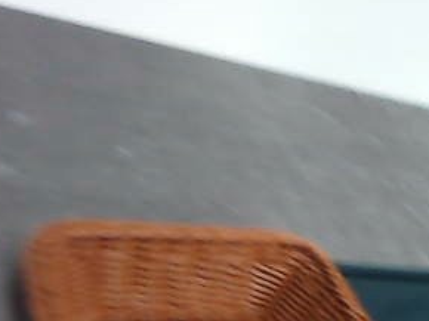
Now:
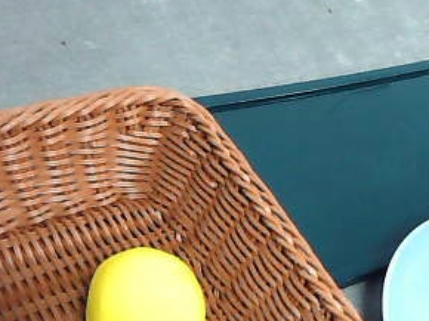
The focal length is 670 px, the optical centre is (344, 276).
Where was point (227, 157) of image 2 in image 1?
[343, 294]
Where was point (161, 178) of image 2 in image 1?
[280, 306]
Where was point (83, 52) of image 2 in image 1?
[228, 214]
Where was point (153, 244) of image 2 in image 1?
out of view
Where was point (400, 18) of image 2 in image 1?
out of view
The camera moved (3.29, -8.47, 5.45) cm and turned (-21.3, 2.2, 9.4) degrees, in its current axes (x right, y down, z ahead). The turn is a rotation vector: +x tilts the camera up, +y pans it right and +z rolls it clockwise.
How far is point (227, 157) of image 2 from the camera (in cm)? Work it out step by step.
Match in image 1: (343, 294)
Lens distortion: small
With the camera's turn undone = (343, 294) rotated by (21.3, -2.2, -9.4) degrees = (298, 39)
Disparity in y = 39 - 157 = -118 px
Pixels from centre = 39 - 276 = -237 px
Depth = (focal length · move down - pixels from centre · move ahead) / disparity = (670 · (-8.47) - (-237) · 5.45) / (-118) = (-5674.9 - (-1291.65)) / (-118) = -4383.25 / (-118) = 37.1 cm
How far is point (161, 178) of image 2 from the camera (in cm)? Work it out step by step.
Match in image 1: (280, 306)
Lens distortion: small
With the camera's turn undone = (280, 306) rotated by (21.3, -2.2, -9.4) degrees = (234, 63)
Disparity in y = 63 - 178 = -115 px
Pixels from centre = 63 - 276 = -213 px
Depth = (focal length · move down - pixels from centre · move ahead) / disparity = (670 · (-8.47) - (-213) · 5.45) / (-115) = (-5674.9 - (-1160.85)) / (-115) = -4514.05 / (-115) = 39.3 cm
